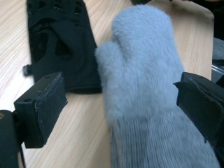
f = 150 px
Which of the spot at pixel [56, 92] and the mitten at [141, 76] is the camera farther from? the mitten at [141, 76]
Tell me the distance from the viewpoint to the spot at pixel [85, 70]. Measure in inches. 7.7 in
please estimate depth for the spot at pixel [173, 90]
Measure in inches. 7.3 in
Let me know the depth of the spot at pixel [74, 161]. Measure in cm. 16.0 cm
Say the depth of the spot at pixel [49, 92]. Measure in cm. 8.4 cm
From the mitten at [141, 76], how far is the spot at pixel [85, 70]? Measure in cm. 7.1 cm
